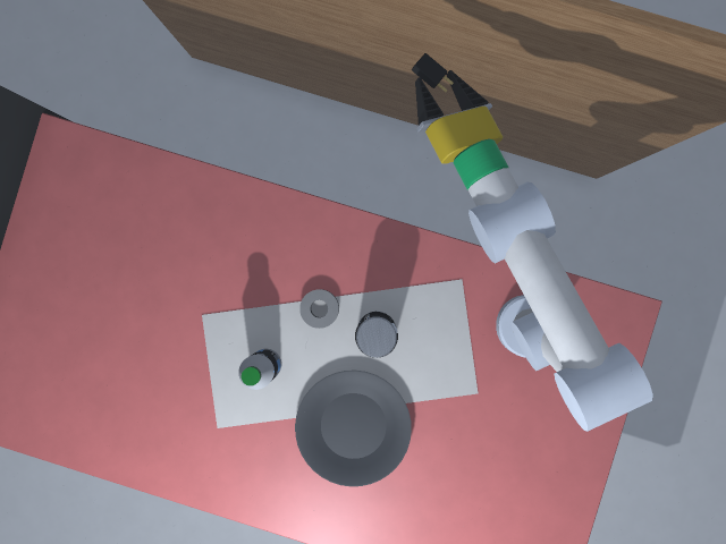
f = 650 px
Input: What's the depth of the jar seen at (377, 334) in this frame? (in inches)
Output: 41.3 inches.
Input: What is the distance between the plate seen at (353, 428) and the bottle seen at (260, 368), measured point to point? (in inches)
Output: 8.9 inches.
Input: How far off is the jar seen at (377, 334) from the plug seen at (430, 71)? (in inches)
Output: 16.3 inches.
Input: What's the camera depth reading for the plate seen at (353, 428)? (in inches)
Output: 46.1 inches.
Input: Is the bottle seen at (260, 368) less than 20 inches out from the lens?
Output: Nope.
